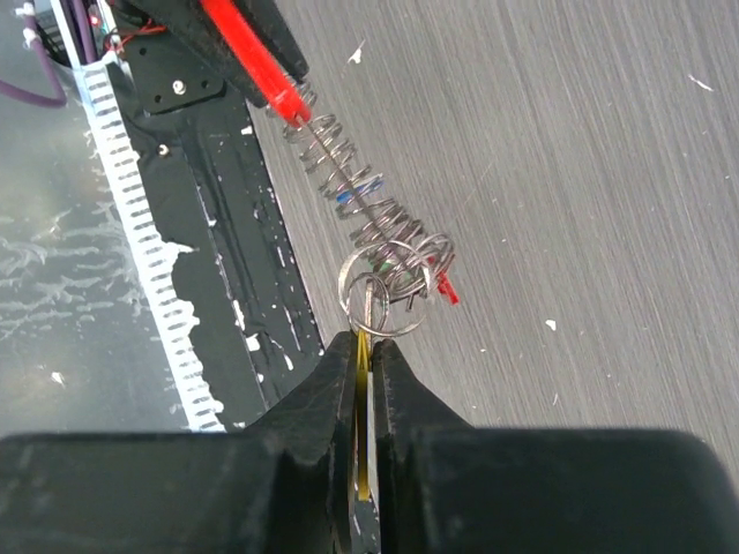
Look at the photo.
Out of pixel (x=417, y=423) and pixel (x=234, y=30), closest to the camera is pixel (x=417, y=423).
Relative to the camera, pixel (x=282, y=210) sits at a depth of 422 millimetres.
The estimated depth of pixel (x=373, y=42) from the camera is 419 millimetres.
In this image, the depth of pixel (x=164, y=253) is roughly 420 millimetres.
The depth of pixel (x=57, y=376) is 421 millimetres.
